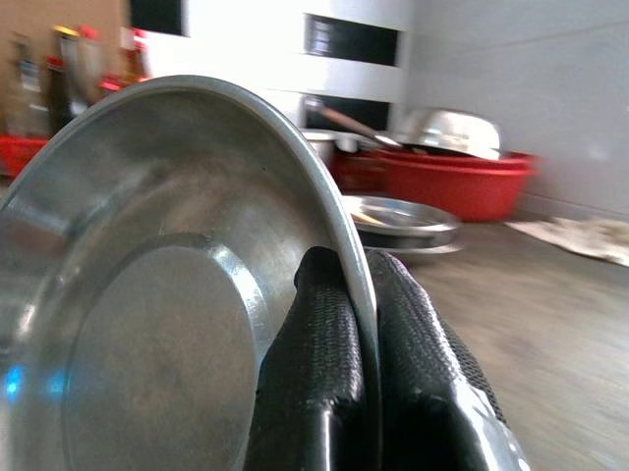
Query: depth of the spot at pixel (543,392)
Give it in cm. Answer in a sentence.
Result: I'd estimate 25.7 cm.
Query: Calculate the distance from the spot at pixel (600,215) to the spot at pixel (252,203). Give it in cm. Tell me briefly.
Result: About 77.9 cm, straight-line.
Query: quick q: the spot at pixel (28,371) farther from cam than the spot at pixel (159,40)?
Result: No
